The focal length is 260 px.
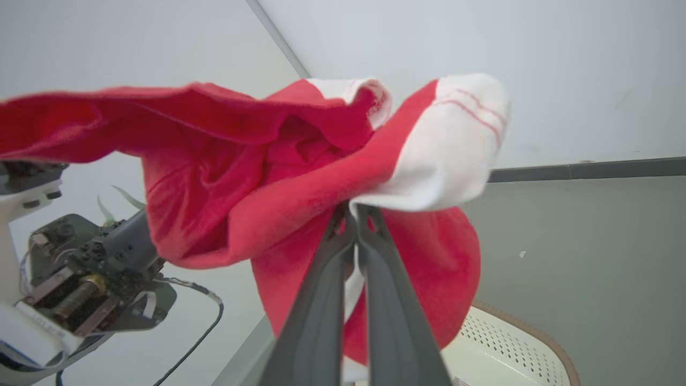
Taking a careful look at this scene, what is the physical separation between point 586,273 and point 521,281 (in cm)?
11.3

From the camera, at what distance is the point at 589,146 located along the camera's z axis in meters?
0.520

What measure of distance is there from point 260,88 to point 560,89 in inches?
26.44

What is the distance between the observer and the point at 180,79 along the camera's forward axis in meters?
0.605

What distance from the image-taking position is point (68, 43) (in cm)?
48.8

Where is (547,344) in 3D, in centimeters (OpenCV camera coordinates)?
(26.2, 19.5, 32.8)

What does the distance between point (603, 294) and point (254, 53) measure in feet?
3.001

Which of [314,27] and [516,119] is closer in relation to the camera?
[516,119]

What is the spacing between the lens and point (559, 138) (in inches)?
21.52

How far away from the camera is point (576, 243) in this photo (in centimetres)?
54.3

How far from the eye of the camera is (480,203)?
31.17 inches

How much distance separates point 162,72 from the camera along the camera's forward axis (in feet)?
1.917

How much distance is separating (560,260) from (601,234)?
0.098 m

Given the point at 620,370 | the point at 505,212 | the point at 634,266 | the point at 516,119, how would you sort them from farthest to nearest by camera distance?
1. the point at 505,212
2. the point at 516,119
3. the point at 634,266
4. the point at 620,370

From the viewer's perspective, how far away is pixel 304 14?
730 mm

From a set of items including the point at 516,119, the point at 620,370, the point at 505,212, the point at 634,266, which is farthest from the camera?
the point at 505,212

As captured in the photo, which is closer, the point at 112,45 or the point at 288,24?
the point at 112,45

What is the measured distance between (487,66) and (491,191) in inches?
15.65

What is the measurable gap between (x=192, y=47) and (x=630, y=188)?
1040 millimetres

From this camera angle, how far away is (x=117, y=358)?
1.884ft

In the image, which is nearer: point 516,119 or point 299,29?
point 516,119

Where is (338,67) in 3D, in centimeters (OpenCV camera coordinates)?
(-0.9, -37.2, 79.3)

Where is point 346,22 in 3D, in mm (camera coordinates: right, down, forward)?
(12, -430, 668)
